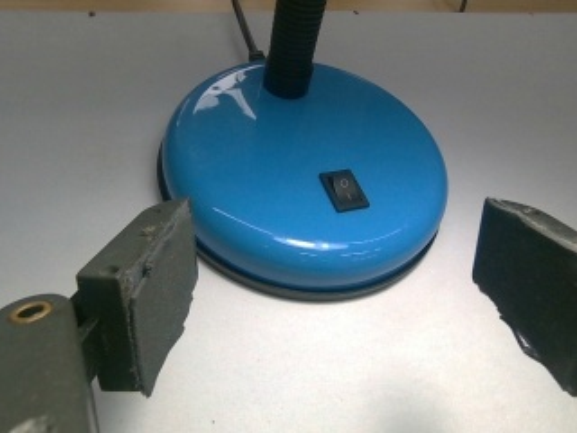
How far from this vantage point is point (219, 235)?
153 mm

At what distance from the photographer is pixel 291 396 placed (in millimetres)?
137

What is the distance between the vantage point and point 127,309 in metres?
0.064

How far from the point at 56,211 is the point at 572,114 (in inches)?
13.32

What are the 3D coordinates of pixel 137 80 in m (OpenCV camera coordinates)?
(-0.087, -0.079, 0.229)

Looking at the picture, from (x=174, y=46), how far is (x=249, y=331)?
19.8 centimetres

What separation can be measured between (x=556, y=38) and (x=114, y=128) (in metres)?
0.395

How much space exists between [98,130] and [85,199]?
0.046 meters

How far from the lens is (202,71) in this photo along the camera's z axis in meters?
0.244

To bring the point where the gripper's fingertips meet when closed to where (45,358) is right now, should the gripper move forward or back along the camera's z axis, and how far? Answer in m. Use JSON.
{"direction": "back", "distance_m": 0.060}

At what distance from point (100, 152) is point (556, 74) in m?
0.349

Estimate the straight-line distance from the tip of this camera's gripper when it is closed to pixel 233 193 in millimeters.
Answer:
59

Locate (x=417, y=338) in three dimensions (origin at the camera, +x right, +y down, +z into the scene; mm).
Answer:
(52, 49, 157)

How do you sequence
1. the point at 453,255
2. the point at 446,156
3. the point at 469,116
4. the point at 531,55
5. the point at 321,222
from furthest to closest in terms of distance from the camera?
the point at 531,55, the point at 469,116, the point at 446,156, the point at 453,255, the point at 321,222

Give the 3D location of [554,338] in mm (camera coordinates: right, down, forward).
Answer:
(50, 23, 73)

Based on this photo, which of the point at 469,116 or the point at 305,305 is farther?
the point at 469,116

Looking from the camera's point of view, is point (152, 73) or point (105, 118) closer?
point (105, 118)

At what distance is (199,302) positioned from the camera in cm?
15.3

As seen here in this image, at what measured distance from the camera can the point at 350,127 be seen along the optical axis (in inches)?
7.61

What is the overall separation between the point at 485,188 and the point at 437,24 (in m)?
0.193

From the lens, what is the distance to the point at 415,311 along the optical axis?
0.165 meters

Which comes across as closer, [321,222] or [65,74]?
[321,222]

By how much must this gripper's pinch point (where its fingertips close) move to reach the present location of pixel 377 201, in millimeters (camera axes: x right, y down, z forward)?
(26, -9, 55)

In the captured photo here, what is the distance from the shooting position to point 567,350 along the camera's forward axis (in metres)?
0.070

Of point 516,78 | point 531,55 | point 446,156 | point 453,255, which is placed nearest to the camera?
point 453,255

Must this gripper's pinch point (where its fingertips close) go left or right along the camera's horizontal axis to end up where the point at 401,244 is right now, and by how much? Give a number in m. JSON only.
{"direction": "right", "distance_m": 0.034}

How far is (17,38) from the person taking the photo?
235mm
